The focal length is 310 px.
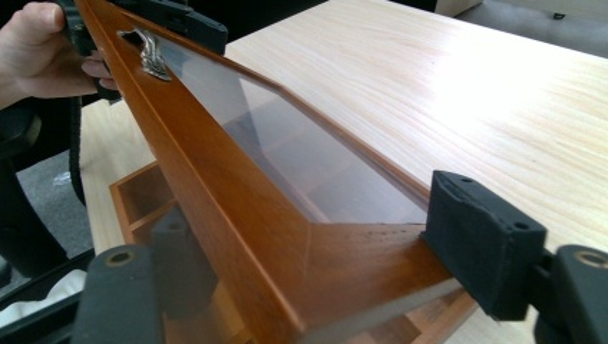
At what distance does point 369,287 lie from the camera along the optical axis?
0.212 feet

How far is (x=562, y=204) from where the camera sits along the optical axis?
0.26 metres

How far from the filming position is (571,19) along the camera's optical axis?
180.7 cm

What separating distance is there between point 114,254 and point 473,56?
1.622 feet

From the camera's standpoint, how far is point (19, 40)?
0.27 m

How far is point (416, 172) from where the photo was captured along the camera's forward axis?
1.014 feet

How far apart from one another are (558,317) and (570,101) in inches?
15.24

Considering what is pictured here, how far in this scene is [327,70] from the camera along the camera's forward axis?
46.9 centimetres

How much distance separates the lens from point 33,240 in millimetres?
472

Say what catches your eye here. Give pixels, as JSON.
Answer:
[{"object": "small metal handle", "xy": [151, 49]}]

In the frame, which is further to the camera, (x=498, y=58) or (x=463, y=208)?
(x=498, y=58)

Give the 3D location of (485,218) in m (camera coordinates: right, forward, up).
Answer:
(0.044, 0.074, -0.011)

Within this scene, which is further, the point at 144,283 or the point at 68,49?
the point at 68,49

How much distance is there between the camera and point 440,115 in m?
0.36

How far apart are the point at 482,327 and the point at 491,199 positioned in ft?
0.59

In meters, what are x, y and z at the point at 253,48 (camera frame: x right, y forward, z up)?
(-0.091, 0.567, 0.228)

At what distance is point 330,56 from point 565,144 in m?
0.33

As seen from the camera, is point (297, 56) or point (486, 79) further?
point (297, 56)
